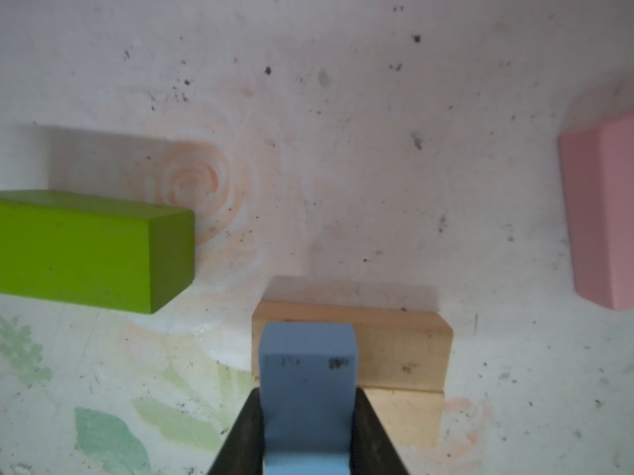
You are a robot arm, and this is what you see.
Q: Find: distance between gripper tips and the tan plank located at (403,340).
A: That's about 42 millimetres.
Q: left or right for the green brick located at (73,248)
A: Left for the green brick located at (73,248).
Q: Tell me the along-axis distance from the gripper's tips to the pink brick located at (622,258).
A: Around 16 millimetres to go.
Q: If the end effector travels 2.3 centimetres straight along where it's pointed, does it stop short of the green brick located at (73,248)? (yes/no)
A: no
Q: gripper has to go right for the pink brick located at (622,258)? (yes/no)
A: yes
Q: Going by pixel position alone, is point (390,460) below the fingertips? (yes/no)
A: Yes.
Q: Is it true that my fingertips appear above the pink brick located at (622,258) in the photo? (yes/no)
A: No.
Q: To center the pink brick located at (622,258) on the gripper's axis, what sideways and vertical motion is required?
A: Move the gripper 107 millimetres right and 46 millimetres up.
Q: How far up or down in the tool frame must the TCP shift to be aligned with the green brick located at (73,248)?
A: Move 52 millimetres up.
